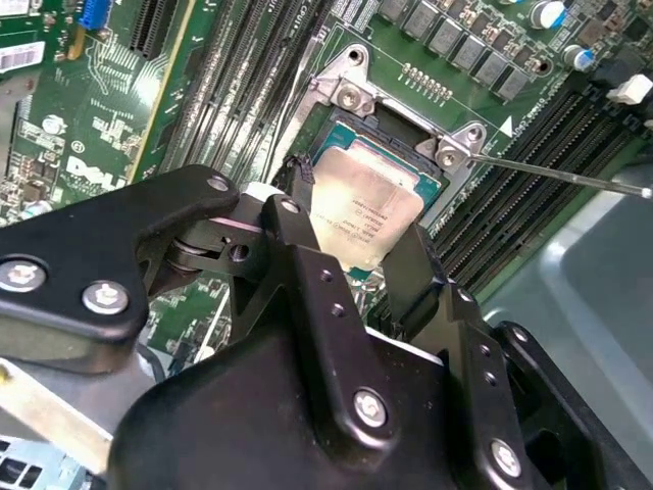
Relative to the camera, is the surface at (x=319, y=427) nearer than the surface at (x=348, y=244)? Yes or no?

Yes

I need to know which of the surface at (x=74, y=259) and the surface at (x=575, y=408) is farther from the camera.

The surface at (x=575, y=408)

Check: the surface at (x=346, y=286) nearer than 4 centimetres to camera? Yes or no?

No

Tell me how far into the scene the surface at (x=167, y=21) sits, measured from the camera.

About 14.1 centimetres

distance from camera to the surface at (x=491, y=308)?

About 20.3 centimetres

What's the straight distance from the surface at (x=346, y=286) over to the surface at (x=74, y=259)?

About 5.2 centimetres

